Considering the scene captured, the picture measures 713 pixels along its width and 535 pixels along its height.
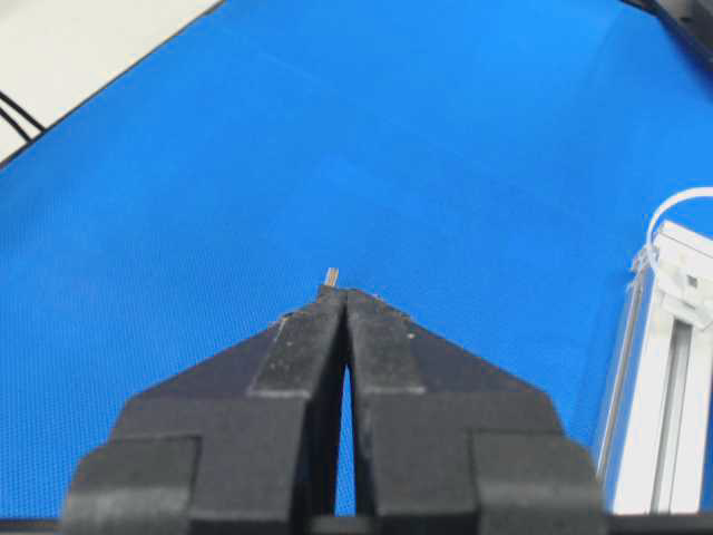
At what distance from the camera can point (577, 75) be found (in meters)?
0.430

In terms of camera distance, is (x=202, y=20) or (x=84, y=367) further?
(x=202, y=20)

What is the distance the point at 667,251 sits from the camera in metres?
0.306

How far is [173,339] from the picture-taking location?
0.850 feet

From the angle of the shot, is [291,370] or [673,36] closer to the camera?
[291,370]

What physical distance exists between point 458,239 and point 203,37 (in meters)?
0.171

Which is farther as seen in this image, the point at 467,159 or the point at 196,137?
the point at 467,159

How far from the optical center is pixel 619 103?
42.1cm

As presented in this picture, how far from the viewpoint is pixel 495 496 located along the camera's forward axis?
7.7 centimetres

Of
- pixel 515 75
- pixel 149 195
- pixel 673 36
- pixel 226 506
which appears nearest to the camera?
pixel 226 506

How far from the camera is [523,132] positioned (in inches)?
15.08

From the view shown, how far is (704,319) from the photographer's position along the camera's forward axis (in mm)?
280

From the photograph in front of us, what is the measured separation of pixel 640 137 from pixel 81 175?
0.293 meters

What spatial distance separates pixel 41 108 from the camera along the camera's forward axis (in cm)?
31.8

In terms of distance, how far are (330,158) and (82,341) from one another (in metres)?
0.143

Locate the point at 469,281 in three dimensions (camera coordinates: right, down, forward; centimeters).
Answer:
(5.0, 0.2, 30.9)

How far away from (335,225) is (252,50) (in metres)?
0.123

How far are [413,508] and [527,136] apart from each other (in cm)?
33.2

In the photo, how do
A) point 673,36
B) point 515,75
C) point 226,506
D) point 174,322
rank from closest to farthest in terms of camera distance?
1. point 226,506
2. point 174,322
3. point 515,75
4. point 673,36

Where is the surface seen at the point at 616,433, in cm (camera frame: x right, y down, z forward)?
(9.2, 5.4, 25.3)

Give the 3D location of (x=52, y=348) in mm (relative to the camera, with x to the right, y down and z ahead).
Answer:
(-102, 24, 246)

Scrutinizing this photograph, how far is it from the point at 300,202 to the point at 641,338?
0.491ft

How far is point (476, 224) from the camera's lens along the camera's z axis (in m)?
0.332
